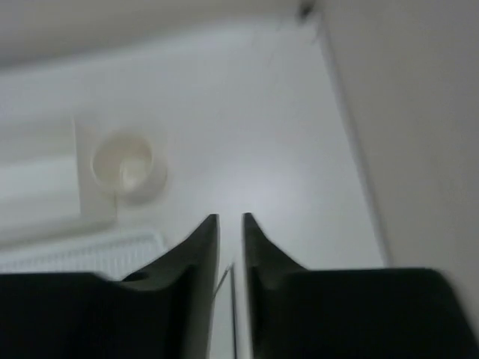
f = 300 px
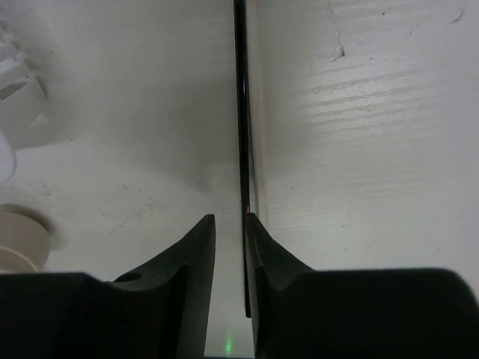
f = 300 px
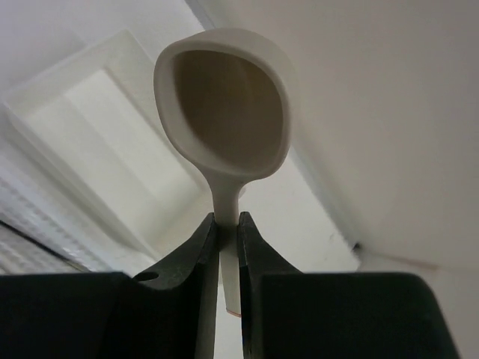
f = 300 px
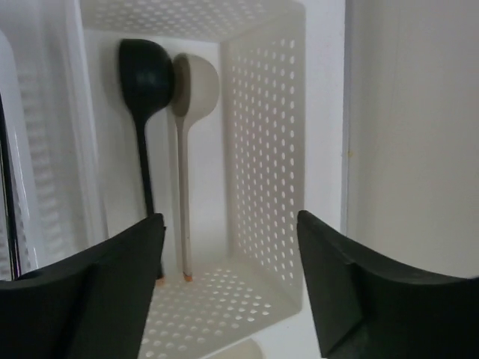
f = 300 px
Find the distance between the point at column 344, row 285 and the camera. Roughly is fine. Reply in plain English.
The point at column 344, row 285 is at a depth of 0.08 m.

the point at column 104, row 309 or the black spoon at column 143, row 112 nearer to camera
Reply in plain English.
Of the two, the point at column 104, row 309 and the black spoon at column 143, row 112, the one nearest the camera is the point at column 104, row 309.

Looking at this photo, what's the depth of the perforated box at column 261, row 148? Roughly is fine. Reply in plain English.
The perforated box at column 261, row 148 is at a depth of 0.22 m.

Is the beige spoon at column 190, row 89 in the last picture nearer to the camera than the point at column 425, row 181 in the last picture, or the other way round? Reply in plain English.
Looking at the point at column 425, row 181 in the last picture and the beige spoon at column 190, row 89 in the last picture, what sits nearer the lens is the beige spoon at column 190, row 89 in the last picture.

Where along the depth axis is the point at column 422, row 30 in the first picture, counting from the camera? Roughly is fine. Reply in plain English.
From the lens, the point at column 422, row 30 in the first picture is about 0.28 m away.

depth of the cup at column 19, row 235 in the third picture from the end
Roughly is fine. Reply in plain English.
The depth of the cup at column 19, row 235 in the third picture from the end is 0.17 m.

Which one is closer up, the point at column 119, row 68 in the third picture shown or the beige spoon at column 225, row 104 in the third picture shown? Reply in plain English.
Of the point at column 119, row 68 in the third picture shown and the beige spoon at column 225, row 104 in the third picture shown, nearest the camera position is the beige spoon at column 225, row 104 in the third picture shown.

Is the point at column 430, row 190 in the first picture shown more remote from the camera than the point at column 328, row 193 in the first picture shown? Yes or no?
No

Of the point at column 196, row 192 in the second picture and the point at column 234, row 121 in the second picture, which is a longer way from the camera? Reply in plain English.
When the point at column 196, row 192 in the second picture and the point at column 234, row 121 in the second picture are compared by camera distance, the farther is the point at column 196, row 192 in the second picture.

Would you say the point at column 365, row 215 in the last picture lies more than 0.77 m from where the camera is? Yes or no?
No

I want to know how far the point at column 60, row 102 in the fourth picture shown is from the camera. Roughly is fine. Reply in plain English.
In camera coordinates, the point at column 60, row 102 in the fourth picture shown has a depth of 0.19 m.

